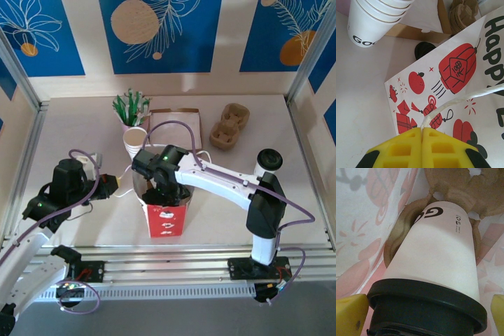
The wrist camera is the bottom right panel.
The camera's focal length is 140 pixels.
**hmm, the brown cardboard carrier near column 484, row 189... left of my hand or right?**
The answer is right.

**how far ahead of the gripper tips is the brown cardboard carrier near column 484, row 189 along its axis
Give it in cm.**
The brown cardboard carrier near column 484, row 189 is 10.4cm ahead.

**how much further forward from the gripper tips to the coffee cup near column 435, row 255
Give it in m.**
Something like 0.017m.

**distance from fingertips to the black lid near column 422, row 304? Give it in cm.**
Estimated at 2.0cm.

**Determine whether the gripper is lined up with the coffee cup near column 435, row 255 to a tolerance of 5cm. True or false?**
True

